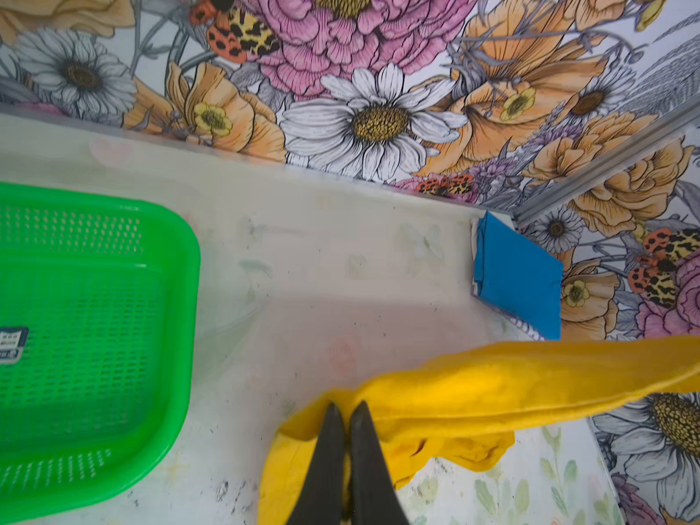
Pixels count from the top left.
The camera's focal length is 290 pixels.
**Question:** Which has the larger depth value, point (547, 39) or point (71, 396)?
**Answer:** point (547, 39)

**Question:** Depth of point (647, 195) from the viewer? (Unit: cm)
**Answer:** 64.1cm

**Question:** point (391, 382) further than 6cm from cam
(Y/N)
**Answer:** Y

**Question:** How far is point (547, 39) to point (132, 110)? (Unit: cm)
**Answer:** 64.6cm

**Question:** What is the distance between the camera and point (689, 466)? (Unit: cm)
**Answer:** 57.6cm

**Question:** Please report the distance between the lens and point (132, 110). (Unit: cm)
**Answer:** 45.3cm

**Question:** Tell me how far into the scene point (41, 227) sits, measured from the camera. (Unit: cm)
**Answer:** 31.8cm

